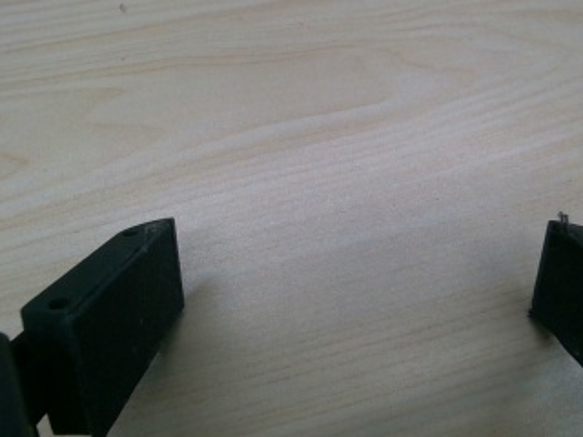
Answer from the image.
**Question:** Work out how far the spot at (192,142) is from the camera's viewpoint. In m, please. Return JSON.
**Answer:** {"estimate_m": 0.126}

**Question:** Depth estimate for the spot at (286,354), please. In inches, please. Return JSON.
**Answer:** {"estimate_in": 3.7}

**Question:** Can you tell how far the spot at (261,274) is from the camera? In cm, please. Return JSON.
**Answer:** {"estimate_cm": 10.4}

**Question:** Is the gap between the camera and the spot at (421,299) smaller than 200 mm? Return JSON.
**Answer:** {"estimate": true}

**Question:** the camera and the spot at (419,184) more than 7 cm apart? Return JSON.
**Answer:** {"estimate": true}

